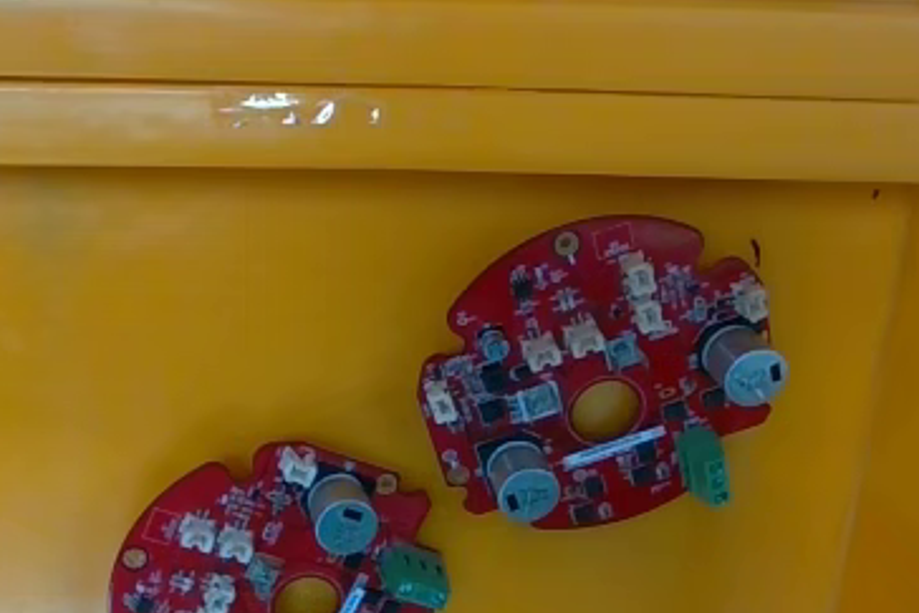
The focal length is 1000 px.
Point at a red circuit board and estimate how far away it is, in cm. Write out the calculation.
Position in the image: (528, 336)
Edges: (428, 427), (765, 315)
Apparent size = √((765 - 428)² + (427 - 315)²) = 355 px
True size ≈ 8.9 cm
Distance = focal length · true size / apparent size = 1000 · 8.9 / 355 = 25.1 cm
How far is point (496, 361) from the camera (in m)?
0.251
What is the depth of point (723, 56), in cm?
18.1
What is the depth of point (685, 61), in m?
0.181
